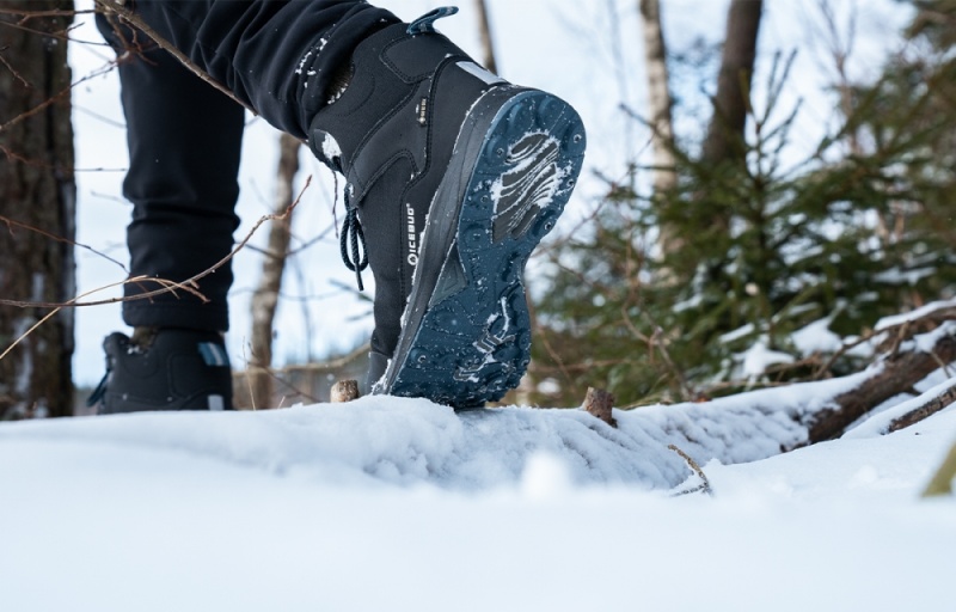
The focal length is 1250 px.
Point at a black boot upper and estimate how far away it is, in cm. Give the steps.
Pixel: (398, 147)
Edges: (372, 348), (415, 23)
Span in the image = √((415 - 372)² + (348 - 23)²) = 328 px
Actual span ≈ 24.2 cm
Depth = focal length · actual span / span in the image = 1250 · 24.2 / 328 = 92.2 cm
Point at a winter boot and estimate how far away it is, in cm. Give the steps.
Pixel: (446, 206)
Edges: (428, 16), (464, 403)
Span in the image = √((464 - 428)² + (403 - 16)²) = 389 px
Actual span ≈ 28.1 cm
Depth = focal length · actual span / span in the image = 1250 · 28.1 / 389 = 90.3 cm
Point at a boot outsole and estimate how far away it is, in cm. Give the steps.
Pixel: (485, 250)
Edges: (437, 401), (535, 90)
Span in the image = √((535 - 437)² + (401 - 90)²) = 326 px
Actual span ≈ 23.2 cm
Depth = focal length · actual span / span in the image = 1250 · 23.2 / 326 = 89.0 cm
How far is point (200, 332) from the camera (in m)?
1.15
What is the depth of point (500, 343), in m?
0.91
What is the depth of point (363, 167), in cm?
93.1
